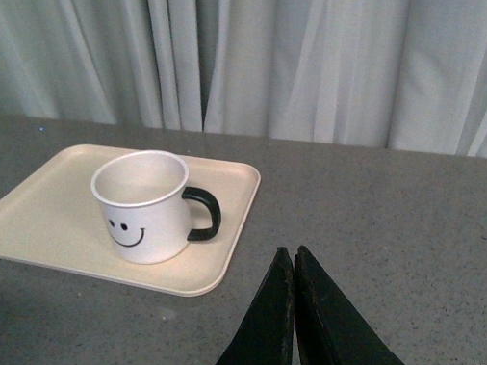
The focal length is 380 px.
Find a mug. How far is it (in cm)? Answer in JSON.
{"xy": [142, 207], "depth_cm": 34.0}
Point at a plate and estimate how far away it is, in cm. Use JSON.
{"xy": [40, 215], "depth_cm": 46.4}
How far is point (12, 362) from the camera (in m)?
0.312
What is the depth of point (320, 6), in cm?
47.1
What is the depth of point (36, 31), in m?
0.619
